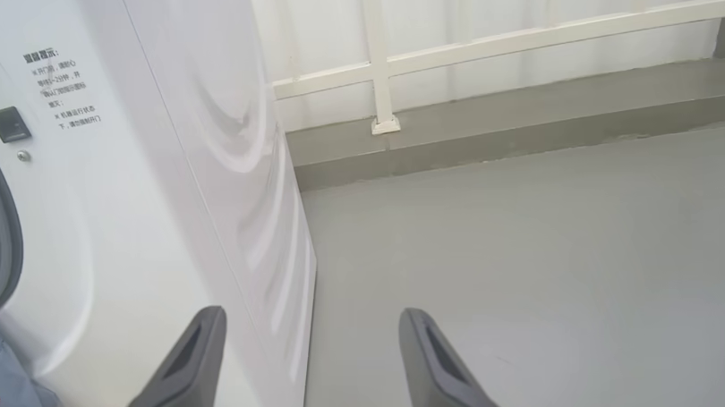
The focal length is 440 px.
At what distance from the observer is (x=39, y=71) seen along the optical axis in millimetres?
244

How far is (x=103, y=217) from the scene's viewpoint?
28.9 cm

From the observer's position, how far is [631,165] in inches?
38.95

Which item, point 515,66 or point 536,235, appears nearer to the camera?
point 536,235

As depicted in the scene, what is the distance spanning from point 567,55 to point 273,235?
1035 mm

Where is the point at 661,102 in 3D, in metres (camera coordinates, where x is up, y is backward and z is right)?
(0.209, -1.075, 0.637)

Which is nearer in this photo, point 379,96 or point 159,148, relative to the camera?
point 159,148

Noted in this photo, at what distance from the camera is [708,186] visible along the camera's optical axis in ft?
2.88

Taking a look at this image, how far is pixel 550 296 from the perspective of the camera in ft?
2.25

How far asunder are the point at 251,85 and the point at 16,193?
308 mm

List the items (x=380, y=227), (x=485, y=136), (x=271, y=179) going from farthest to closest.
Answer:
(x=485, y=136), (x=380, y=227), (x=271, y=179)

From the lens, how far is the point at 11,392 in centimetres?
34.9

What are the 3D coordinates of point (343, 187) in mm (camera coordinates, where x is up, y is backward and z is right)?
(38, -1165, -52)

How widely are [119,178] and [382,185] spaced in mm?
878

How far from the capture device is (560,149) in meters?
1.11

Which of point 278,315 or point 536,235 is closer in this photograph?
point 278,315

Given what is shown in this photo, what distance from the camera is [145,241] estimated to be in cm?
29.5

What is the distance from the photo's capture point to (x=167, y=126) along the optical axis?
0.992ft

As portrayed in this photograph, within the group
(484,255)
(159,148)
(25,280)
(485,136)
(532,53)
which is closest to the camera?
(159,148)

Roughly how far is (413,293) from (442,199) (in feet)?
1.07

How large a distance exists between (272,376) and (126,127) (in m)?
0.30

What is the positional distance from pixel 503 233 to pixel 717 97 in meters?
0.59

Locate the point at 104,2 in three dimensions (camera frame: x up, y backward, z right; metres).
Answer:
(0.115, -0.253, -0.147)
